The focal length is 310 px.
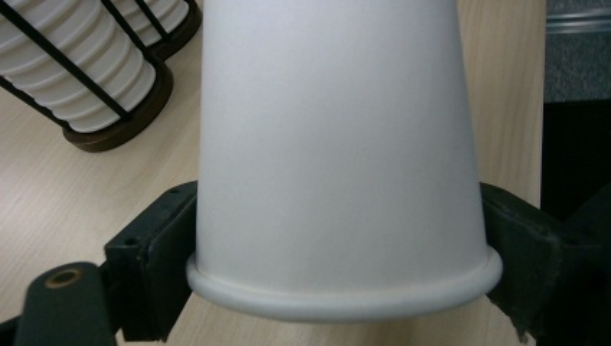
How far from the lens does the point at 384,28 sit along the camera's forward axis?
5.8cm

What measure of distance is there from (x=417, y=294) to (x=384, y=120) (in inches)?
1.27

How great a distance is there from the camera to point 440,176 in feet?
0.200

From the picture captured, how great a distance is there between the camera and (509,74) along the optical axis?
17.4cm

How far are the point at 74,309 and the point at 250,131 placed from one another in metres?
0.043

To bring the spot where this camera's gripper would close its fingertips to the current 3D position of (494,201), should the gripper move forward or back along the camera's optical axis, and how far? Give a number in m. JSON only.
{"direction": "back", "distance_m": 0.035}

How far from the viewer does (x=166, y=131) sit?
0.243m

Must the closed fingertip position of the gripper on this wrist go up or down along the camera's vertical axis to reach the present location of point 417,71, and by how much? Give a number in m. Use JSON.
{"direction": "up", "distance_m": 0.026}

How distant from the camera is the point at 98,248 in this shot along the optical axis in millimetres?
201

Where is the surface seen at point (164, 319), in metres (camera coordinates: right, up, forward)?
(-0.032, -0.034, 0.071)

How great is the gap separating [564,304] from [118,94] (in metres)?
0.273

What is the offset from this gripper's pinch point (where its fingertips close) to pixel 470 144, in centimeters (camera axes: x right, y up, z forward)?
(2.6, 1.3, -4.5)

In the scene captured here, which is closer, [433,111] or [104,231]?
[433,111]

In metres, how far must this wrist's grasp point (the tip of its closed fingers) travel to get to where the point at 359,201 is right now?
0.056

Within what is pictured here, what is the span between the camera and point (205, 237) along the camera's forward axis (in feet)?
0.232

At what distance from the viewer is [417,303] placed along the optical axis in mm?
56

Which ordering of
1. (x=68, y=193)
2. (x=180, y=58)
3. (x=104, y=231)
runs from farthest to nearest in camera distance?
(x=180, y=58) → (x=68, y=193) → (x=104, y=231)

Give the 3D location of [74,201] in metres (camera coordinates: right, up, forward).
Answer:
(-0.174, -0.022, 0.235)

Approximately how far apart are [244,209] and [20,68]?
0.759 feet

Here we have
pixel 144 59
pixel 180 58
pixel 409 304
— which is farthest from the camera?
pixel 180 58

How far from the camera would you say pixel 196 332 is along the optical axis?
0.152m

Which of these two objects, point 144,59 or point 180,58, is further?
point 180,58

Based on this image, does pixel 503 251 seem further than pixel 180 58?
No

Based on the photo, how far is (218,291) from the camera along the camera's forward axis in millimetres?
64

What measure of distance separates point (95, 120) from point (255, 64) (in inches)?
9.35

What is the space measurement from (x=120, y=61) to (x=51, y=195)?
0.398 feet

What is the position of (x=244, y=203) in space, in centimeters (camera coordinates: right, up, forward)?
(-1.2, -0.6, 6.2)
